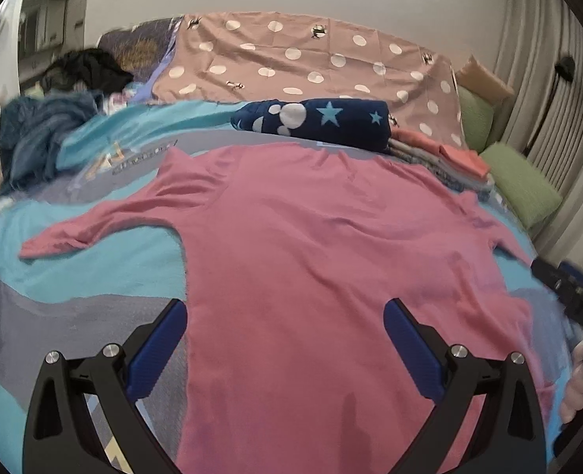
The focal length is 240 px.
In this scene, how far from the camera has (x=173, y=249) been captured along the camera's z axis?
0.203m

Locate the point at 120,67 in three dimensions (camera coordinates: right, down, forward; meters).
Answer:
(-0.765, -0.760, 0.672)

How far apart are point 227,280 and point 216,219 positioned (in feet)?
0.230

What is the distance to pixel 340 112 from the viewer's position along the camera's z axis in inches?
17.13

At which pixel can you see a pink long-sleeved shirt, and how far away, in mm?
[323, 257], 213 mm

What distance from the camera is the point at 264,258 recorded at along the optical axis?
204 mm

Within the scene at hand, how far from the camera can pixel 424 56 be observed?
863mm

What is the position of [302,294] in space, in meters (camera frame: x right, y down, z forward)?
(0.008, 0.045, 0.184)

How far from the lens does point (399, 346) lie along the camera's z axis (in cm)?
9.0

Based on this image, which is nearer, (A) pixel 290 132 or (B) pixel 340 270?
(B) pixel 340 270

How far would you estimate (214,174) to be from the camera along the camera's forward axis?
26.9 centimetres

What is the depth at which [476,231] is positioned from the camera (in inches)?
10.89

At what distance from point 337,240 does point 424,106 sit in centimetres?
107.8

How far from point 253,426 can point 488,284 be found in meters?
0.296

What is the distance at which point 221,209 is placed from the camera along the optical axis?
23.4 cm

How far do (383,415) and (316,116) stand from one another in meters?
0.491

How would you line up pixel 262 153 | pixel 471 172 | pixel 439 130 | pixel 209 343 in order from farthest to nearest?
pixel 439 130 → pixel 471 172 → pixel 262 153 → pixel 209 343

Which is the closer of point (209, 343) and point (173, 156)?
point (209, 343)
